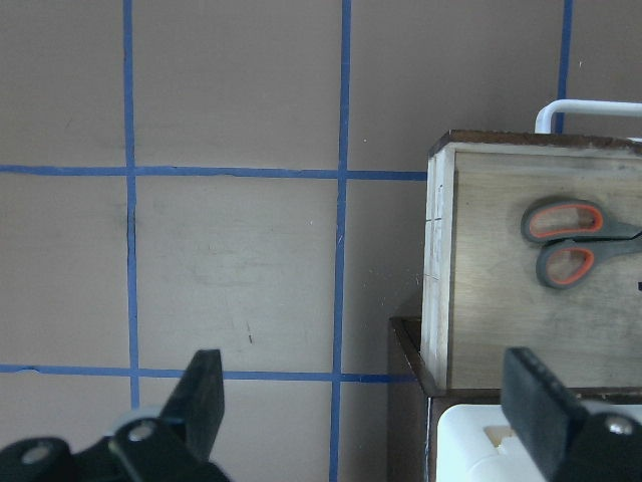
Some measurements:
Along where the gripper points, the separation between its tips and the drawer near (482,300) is 9.8 inches.
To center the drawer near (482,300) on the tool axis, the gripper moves 4.6 inches right and 2.7 inches down.
